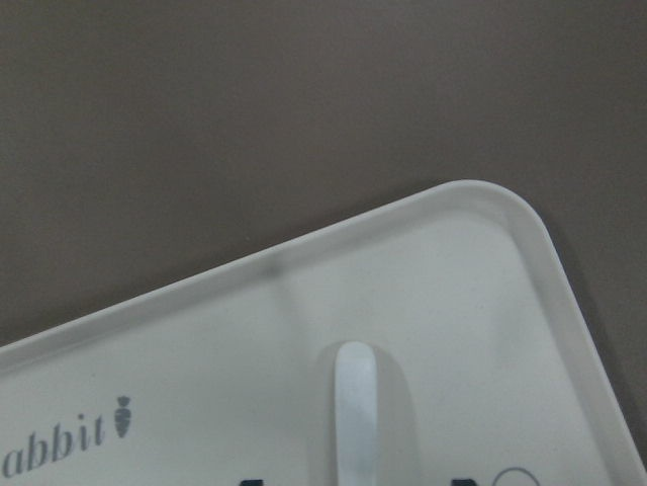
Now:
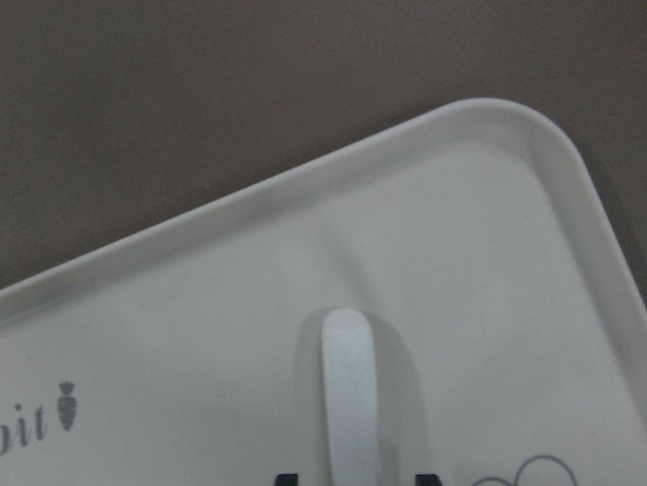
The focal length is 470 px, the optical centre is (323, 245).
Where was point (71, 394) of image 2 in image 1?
[126, 406]
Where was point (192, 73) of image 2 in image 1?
[238, 147]
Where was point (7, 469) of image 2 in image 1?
[68, 469]
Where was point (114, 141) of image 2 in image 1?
[172, 199]
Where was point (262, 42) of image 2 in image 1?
[295, 125]
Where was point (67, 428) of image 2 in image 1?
[121, 435]
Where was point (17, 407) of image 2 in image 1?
[80, 416]
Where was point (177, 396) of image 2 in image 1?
[215, 411]
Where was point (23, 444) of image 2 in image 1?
[83, 449]
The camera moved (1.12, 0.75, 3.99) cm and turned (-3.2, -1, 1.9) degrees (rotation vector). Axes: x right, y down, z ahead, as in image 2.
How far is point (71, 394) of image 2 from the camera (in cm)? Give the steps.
Match in image 1: (126, 406)
Lens distortion: small
Without the rotation = (126, 406) rotated by (3.2, 1, -1.9) degrees = (144, 382)
Disparity in x = 144 - 71 = 73 px
Pixels from centre = 144 - 323 = -179 px
Depth = (focal length * move right - pixels from centre * move ahead) / disparity = (470 * 1.12 - (-179) * 3.99) / 73 = (526.4 - (-714.21)) / 73 = 1240.61 / 73 = 17.0 cm
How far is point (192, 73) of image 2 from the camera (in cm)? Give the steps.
Match in image 1: (238, 147)
Lens distortion: small
Without the rotation = (238, 147) rotated by (3.2, 1, -1.9) degrees = (242, 122)
Disparity in x = 242 - 192 = 50 px
Pixels from centre = 242 - 323 = -81 px
Depth = (focal length * move right - pixels from centre * move ahead) / disparity = (470 * 1.12 - (-81) * 3.99) / 50 = (526.4 - (-323.19)) / 50 = 849.59 / 50 = 17.0 cm
